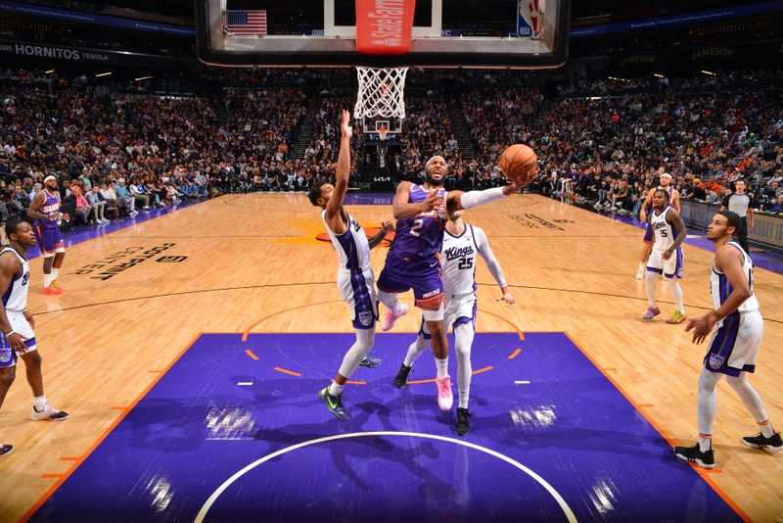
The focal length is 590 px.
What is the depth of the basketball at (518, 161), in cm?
394.7
